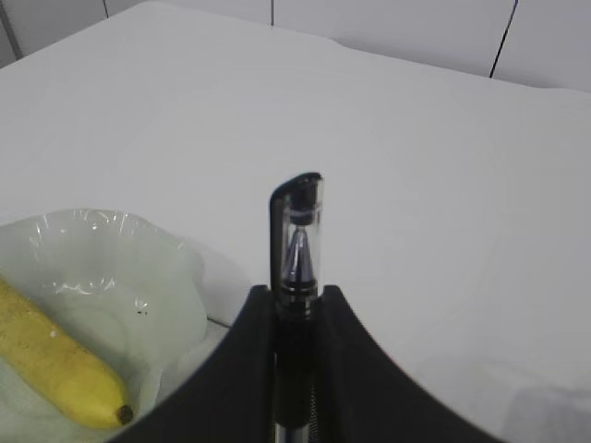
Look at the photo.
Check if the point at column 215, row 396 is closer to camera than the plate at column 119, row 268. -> Yes
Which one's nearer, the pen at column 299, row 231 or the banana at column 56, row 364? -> pen
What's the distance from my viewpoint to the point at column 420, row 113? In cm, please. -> 63.6
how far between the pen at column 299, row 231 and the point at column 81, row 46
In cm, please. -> 81.6
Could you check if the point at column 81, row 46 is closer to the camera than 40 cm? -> No
